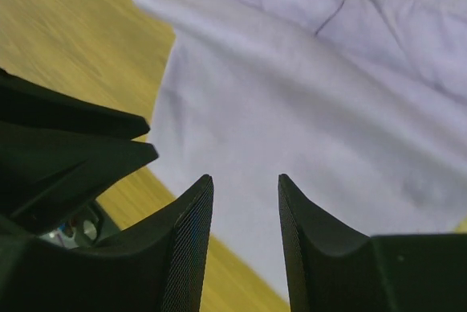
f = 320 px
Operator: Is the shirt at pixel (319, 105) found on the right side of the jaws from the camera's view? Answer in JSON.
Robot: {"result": true}
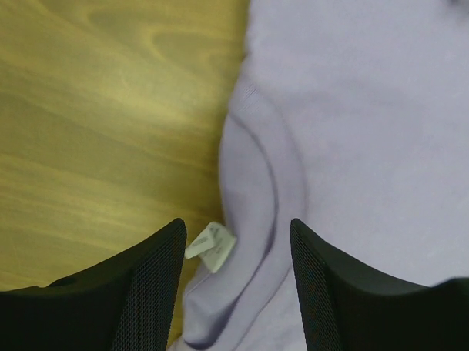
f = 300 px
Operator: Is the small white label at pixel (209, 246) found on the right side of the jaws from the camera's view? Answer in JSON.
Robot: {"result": false}
